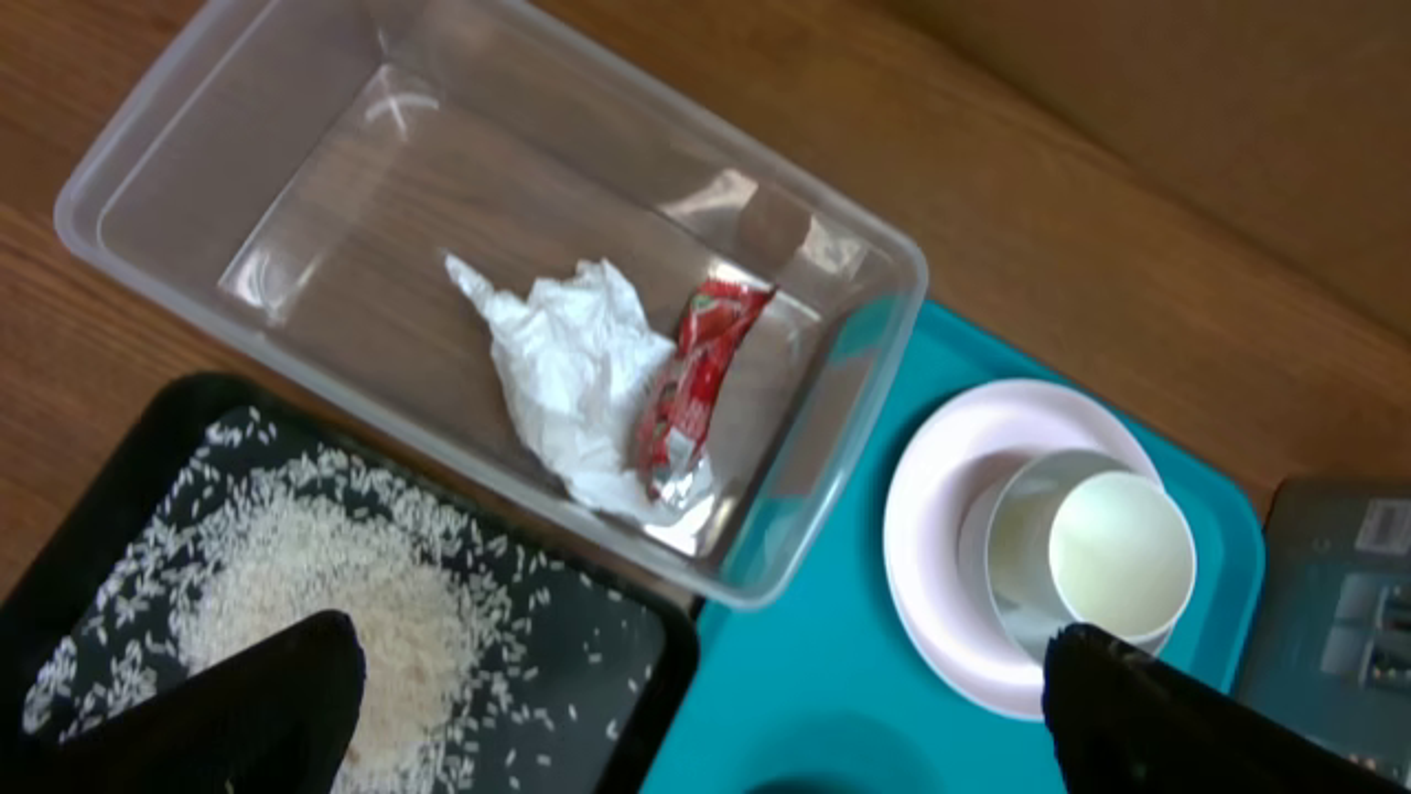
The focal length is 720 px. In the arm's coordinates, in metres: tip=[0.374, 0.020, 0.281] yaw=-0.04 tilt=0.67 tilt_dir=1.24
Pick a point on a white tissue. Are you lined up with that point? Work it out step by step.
White tissue: pixel (580, 353)
Where the gripper would land if it went straight down: (580, 563)
Error right in the picture ≈ -0.006 m
Error up in the picture ≈ 0.100 m
Picture right, in the arm's axes = (cos(yaw), sin(yaw)) = (cos(-0.04), sin(-0.04)) = (0.999, -0.040)
Picture up, in the arm's axes = (-sin(yaw), cos(yaw)) = (0.040, 0.999)
Move = error right · picture right + error up · picture up = -0.006 · (0.999, -0.040) + 0.100 · (0.040, 0.999) = (-0.002, 0.100) m
Goal = tip + move = (0.374, 0.020) + (-0.002, 0.100) = (0.372, 0.120) m
Length of the move = √((-0.002)² + 0.100²) = 0.100 m
Lined up (within 0.02 m)? 0.100 ≥ 0.02, so no
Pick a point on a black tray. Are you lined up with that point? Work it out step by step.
Black tray: pixel (47, 607)
Where the gripper would land if it went straight down: (580, 563)
Error right in the picture ≈ -0.233 m
Error up in the picture ≈ -0.020 m
Picture right, in the arm's axes = (cos(yaw), sin(yaw)) = (cos(-0.04), sin(-0.04)) = (0.999, -0.040)
Picture up, in the arm's axes = (-sin(yaw), cos(yaw)) = (0.040, 0.999)
Move = error right · picture right + error up · picture up = -0.233 · (0.999, -0.040) + (-0.020) · (0.040, 0.999) = (-0.234, -0.011) m
Goal = tip + move = (0.374, 0.020) + (-0.234, -0.011) = (0.140, 0.009) m
Length of the move = √((-0.234)² + (-0.011)²) = 0.234 m
Lined up (within 0.02 m)? 0.234 ≥ 0.02, so no
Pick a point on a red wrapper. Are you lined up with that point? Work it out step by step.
Red wrapper: pixel (728, 305)
Where the gripper would land if it went straight down: (580, 563)
Error right in the picture ≈ 0.073 m
Error up in the picture ≈ 0.139 m
Picture right, in the arm's axes = (cos(yaw), sin(yaw)) = (cos(-0.04), sin(-0.04)) = (0.999, -0.040)
Picture up, in the arm's axes = (-sin(yaw), cos(yaw)) = (0.040, 0.999)
Move = error right · picture right + error up · picture up = 0.073 · (0.999, -0.040) + 0.139 · (0.040, 0.999) = (0.078, 0.136) m
Goal = tip + move = (0.374, 0.020) + (0.078, 0.136) = (0.452, 0.156) m
Length of the move = √(0.078² + 0.136²) = 0.157 m
Lined up (within 0.02 m)? 0.157 ≥ 0.02, so no
